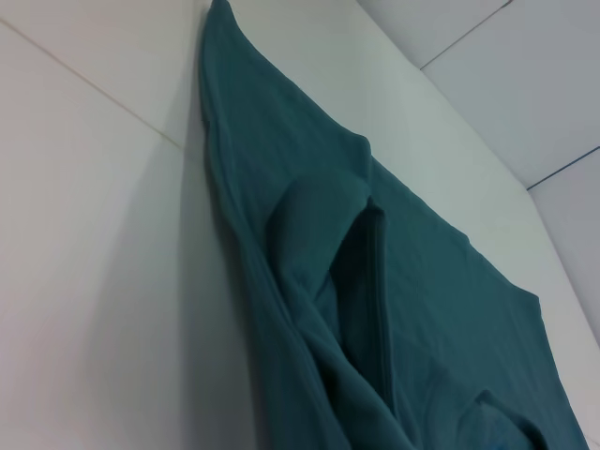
Operator: Compare the spot at pixel column 211, row 66 with the spot at pixel column 453, row 159: which one is closer to the camera?
Robot: The spot at pixel column 211, row 66
Operator: Which object lies further away from the lens, the spot at pixel column 180, row 25 or the spot at pixel column 263, row 20?
Robot: The spot at pixel column 263, row 20
Operator: Judge whether the shirt located at column 421, row 309 lies more than 20 centimeters away from the camera. Answer yes or no.
Robot: Yes
Operator: Give me the depth of the spot at pixel column 201, row 367.
Robot: 25.2 centimeters
Operator: Which one's nearer, the spot at pixel column 349, row 125 or the spot at pixel column 225, row 376?
Robot: The spot at pixel column 225, row 376
